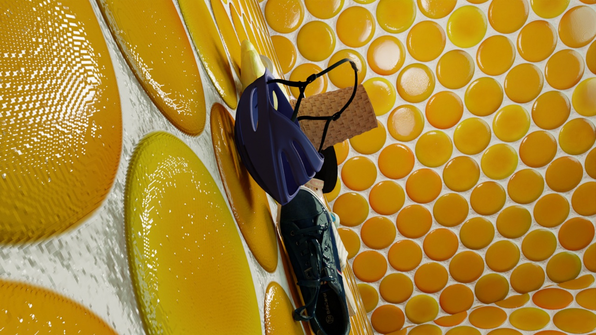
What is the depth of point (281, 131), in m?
0.612
